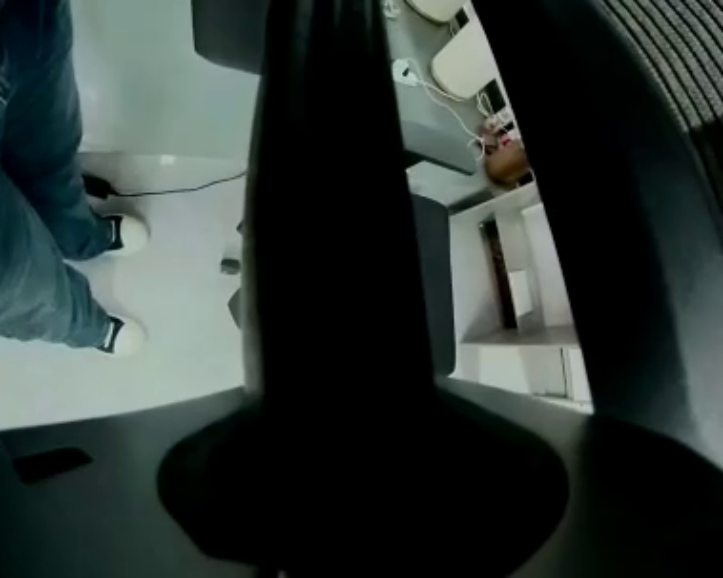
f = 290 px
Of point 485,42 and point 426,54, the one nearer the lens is point 485,42.
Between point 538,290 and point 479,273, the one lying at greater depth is point 479,273.
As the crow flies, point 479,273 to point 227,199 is 1.32 metres.
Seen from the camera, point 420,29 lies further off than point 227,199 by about 0.31 metres.
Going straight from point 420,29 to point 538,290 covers 1.67 metres.
